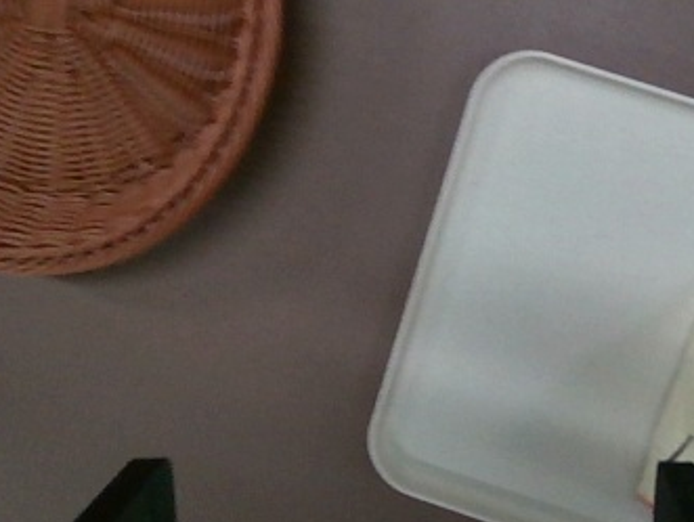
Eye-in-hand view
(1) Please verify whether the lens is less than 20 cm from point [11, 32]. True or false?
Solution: False.
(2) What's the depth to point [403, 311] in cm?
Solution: 47.8
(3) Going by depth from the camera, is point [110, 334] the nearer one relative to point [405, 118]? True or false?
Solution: False.
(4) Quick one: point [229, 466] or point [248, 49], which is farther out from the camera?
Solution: point [229, 466]
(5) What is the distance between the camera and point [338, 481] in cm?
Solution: 50.9
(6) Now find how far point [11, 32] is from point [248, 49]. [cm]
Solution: 16.7
